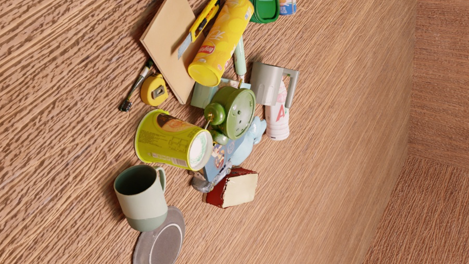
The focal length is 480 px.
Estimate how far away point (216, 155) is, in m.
1.09
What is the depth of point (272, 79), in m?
1.20
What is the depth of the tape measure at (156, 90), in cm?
92.0
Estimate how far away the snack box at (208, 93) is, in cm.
110.7
